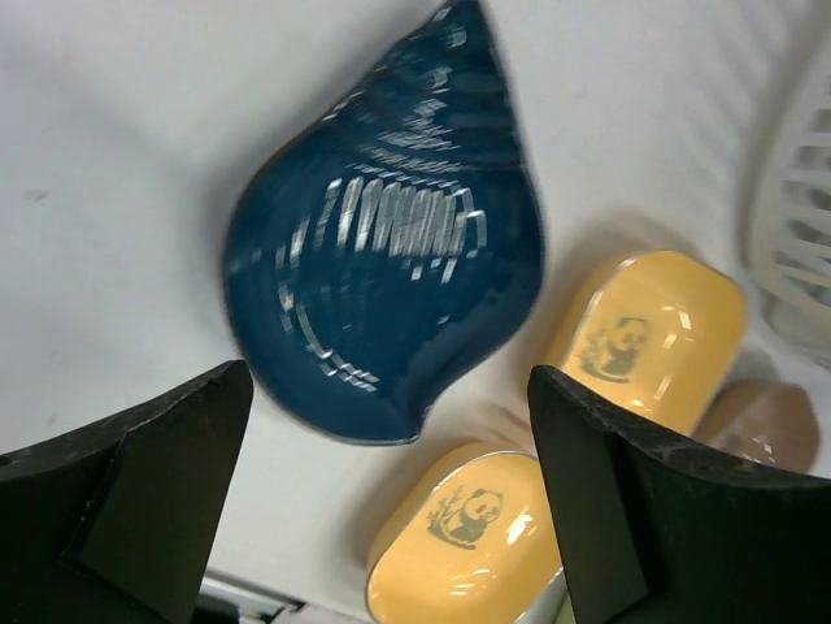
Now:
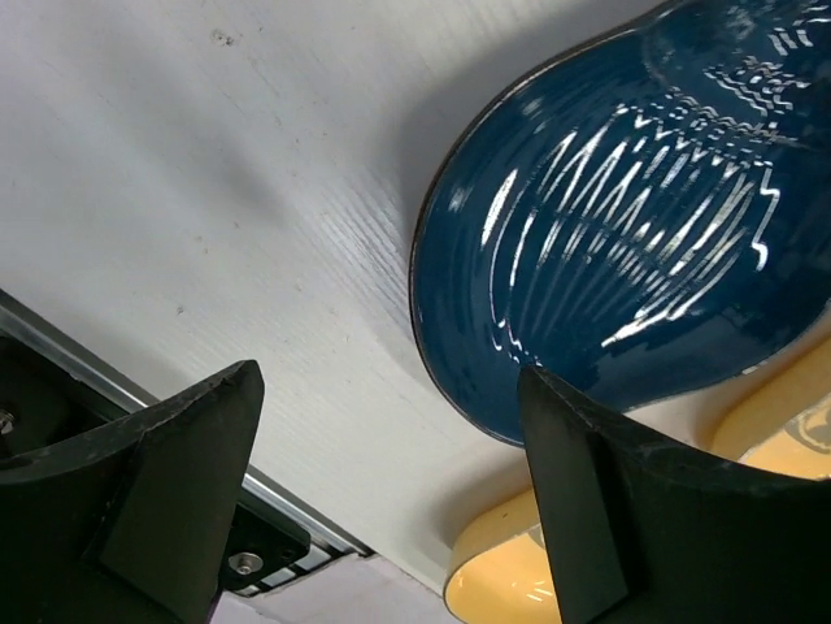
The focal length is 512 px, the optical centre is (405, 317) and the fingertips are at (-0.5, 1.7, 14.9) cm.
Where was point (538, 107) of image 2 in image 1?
[280, 186]
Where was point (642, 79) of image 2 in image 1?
[345, 152]
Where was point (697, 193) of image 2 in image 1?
[421, 217]
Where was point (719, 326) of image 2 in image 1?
[487, 304]
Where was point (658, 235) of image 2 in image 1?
[409, 252]
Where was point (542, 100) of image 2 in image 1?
[281, 182]
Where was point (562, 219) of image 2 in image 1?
[342, 255]
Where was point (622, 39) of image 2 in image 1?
[319, 131]
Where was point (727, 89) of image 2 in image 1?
[405, 143]
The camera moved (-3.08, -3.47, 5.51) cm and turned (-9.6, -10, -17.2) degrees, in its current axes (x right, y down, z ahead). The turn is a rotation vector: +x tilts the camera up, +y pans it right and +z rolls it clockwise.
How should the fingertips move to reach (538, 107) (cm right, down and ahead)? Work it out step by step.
In image 1: (280, 186)
Lens distortion: small
With the camera's turn undone = (280, 186) rotated by (9.6, 10, 17.2) degrees = (425, 75)
Parallax in x = 425 − 538 = -113 px
Pixels from centre = 425 − 405 = 20 px
Depth = (focal length × move right − pixels from centre × move ahead) ÷ parallax = (512 × (-3.08) − 20 × 5.51) ÷ (-113) = (-1576.96 − 110.2) ÷ (-113) = -1687.16 ÷ (-113) = 14.9 cm
Right of the camera = (x − centre x) × depth ÷ focal length = (538 − 405) × 14.9 ÷ 512 = 3.9 cm
Down from the camera = (y − centre y) × depth ÷ focal length = (107 − 317) × 14.9 ÷ 512 = -6.1 cm
From the fingertips = (right, down, depth) − fingertips = (3.9, -6.1, 14.9) − (-0.5, 1.7, 14.9) = (4.4, -7.8, 0.0) cm
Between the fingers? no
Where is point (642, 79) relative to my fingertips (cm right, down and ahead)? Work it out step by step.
In image 1: (345, 152)
Lens distortion: small
With the camera's turn undone = (345, 152) rotated by (9.6, 10, 17.2) degrees = (501, 54)
Parallax in x = 501 − 642 = -141 px
Pixels from centre = 501 − 405 = 96 px
Depth = (focal length × move right − pixels from centre × move ahead) ÷ parallax = (512 × (-3.08) − 96 × 5.51) ÷ (-141) = (-1576.96 − 528.96) ÷ (-141) = -2105.92 ÷ (-141) = 14.9 cm
Right of the camera = (x − centre x) × depth ÷ focal length = (642 − 405) × 14.9 ÷ 512 = 6.9 cm
Down from the camera = (y − centre y) × depth ÷ focal length = (79 − 317) × 14.9 ÷ 512 = -6.9 cm
From the fingertips = (right, down, depth) − fingertips = (6.9, -6.9, 14.9) − (-0.5, 1.7, 14.9) = (7.4, -8.6, 0.0) cm
Between the fingers? no
